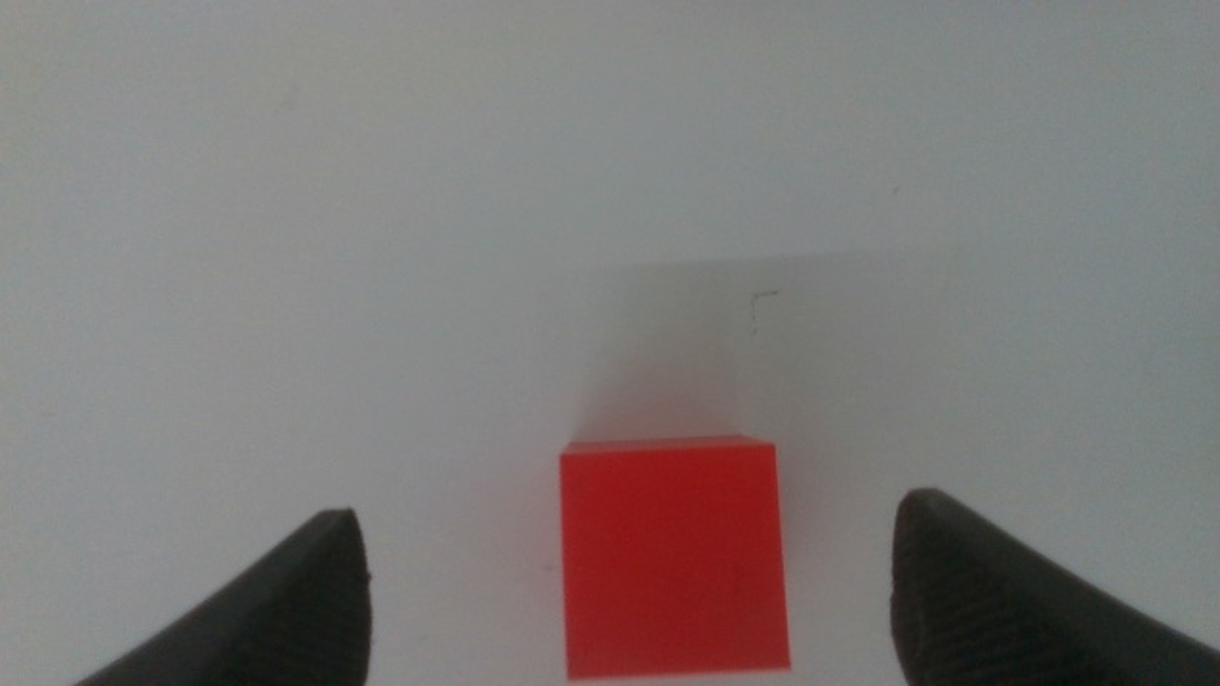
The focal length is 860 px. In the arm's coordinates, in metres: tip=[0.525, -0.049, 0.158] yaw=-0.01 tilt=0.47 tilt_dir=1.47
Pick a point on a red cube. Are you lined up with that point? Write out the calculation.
Red cube: pixel (671, 559)
Where the gripper would land: (616, 517)
Offset right in the picture ≈ 0.012 m
Offset up in the picture ≈ -0.009 m
Picture right, in the arm's axes = (cos(yaw), sin(yaw)) = (cos(-0.01), sin(-0.01)) = (1.000, -0.010)
Picture up, in the arm's axes = (-sin(yaw), cos(yaw)) = (0.010, 1.000)
Move = offset right × picture right + offset up × picture up = 0.012 × (1.000, -0.010) + (-0.009) × (0.010, 1.000) = (0.012, -0.009) m
Target = tip + move = (0.525, -0.049) + (0.012, -0.009) = (0.537, -0.058) m
Distance to move = √(0.012² + (-0.009)²) = 0.015 m
Lined up (within 0.02 m)? 0.015 < 0.02, so yes
